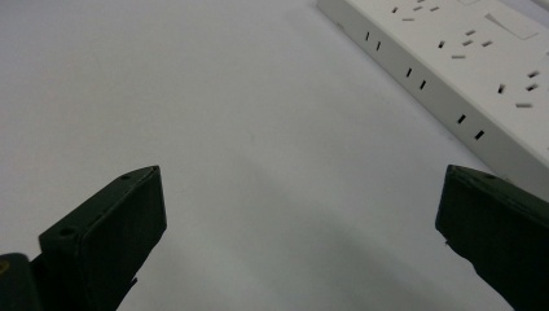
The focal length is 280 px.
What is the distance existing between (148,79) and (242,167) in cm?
11.0

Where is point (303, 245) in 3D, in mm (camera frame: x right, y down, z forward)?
(15, 45, 140)

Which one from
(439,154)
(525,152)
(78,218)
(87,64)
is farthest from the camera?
(87,64)

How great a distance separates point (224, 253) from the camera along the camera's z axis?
14.0 cm

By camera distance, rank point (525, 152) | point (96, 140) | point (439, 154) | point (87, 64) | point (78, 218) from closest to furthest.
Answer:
1. point (78, 218)
2. point (525, 152)
3. point (439, 154)
4. point (96, 140)
5. point (87, 64)

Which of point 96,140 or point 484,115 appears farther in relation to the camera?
point 96,140

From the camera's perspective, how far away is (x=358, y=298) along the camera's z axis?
0.126m

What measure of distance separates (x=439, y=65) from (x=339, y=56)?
0.230ft

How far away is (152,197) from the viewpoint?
83mm

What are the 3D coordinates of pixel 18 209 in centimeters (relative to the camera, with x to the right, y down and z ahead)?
(-14.6, 3.1, 16.0)

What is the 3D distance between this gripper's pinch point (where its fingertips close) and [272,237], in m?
0.047

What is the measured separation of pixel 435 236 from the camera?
13.8 centimetres

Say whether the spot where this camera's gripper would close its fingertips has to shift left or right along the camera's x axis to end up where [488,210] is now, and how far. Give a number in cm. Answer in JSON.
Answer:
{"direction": "right", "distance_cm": 4.6}

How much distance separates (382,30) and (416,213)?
0.400 feet

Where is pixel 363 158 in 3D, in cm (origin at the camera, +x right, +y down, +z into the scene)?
(5.2, 0.2, 16.4)

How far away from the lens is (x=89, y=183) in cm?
16.6

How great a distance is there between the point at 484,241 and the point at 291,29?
0.686 feet

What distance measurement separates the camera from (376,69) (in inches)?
7.97

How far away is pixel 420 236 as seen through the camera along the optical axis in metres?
0.138

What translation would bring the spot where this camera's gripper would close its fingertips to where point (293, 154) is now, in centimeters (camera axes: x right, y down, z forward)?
(0.3, -0.7, 5.6)

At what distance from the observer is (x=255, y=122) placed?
18.3cm

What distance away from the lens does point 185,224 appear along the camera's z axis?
0.489ft

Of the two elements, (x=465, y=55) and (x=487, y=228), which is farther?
(x=465, y=55)

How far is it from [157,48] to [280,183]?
6.33 inches

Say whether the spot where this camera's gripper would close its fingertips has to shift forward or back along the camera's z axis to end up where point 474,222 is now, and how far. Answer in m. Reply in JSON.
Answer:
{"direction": "back", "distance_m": 0.038}

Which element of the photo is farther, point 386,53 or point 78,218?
point 386,53
